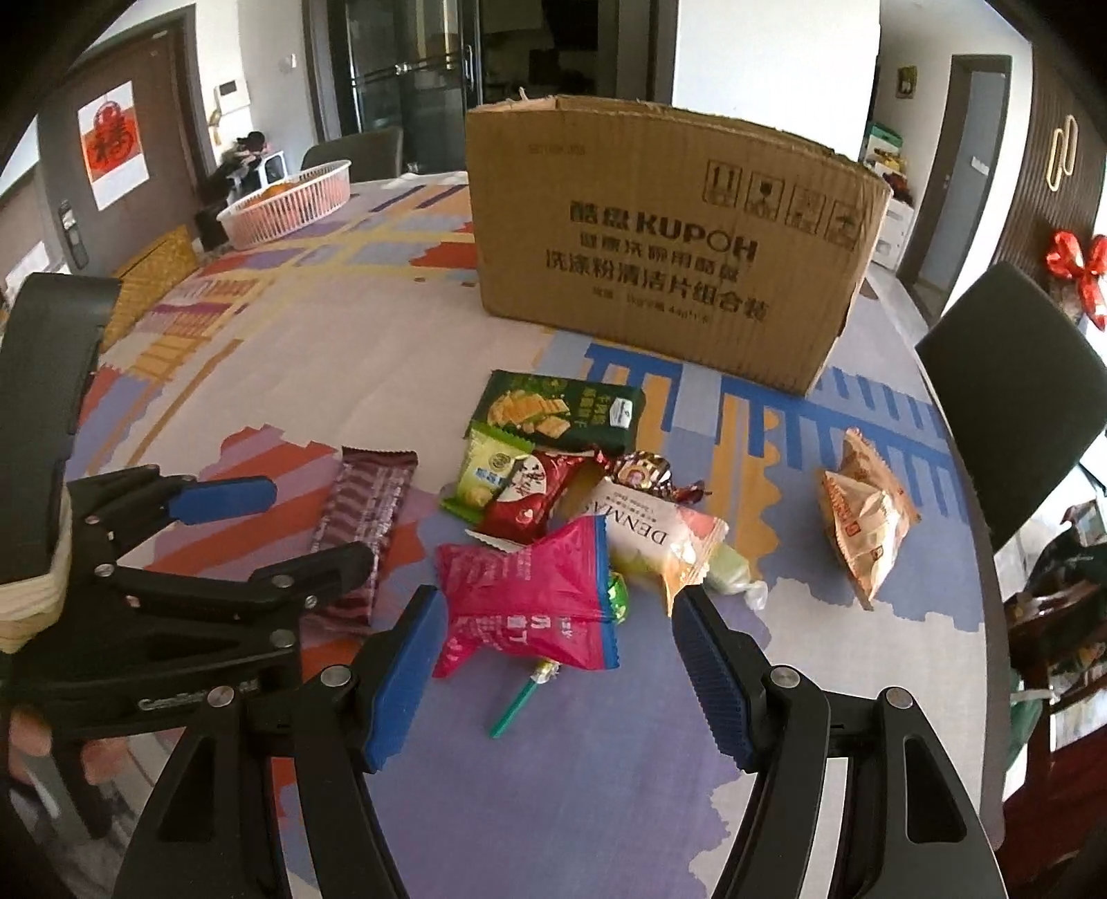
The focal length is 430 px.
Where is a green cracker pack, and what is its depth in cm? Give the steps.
Position in the image: (562, 413)
Edges: (479, 403), (637, 423)
Size in the image = √((637 − 479)² + (423 − 403)²) = 159 px
Real size ≈ 8.6 cm
Depth = focal length × real size ÷ size in the image = 430 × 8.6 ÷ 159 = 23.3 cm
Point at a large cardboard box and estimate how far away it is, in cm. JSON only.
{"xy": [717, 241], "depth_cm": 18.5}
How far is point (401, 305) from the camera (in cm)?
30.8
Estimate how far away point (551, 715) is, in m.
0.139
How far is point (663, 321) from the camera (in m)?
0.240
